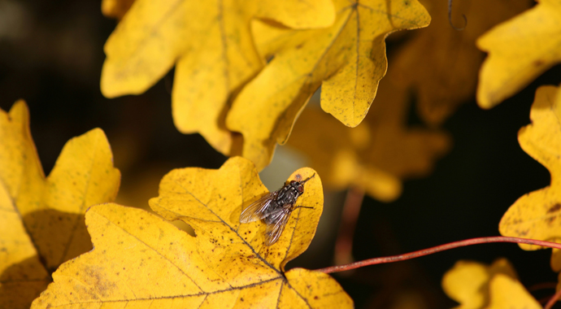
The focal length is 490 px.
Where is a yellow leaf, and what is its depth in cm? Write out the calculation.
Location: (228, 204)
Endpoints: (159, 189), (315, 225)
Apparent size = sqrt((315 - 159)^2 + (225 - 189)^2) = 160 px
Actual size ≈ 1.7 cm
Depth = focal length * actual size / apparent size = 490 * 1.7 / 160 = 5.2 cm
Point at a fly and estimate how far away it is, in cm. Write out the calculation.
Location: (275, 209)
Endpoints: (240, 222), (315, 174)
Apparent size = sqrt((315 - 240)^2 + (222 - 174)^2) = 89 px
Actual size ≈ 1.0 cm
Depth = focal length * actual size / apparent size = 490 * 1.0 / 89 = 5.5 cm
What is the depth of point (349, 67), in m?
0.053
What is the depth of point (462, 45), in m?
0.069
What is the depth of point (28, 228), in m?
0.057
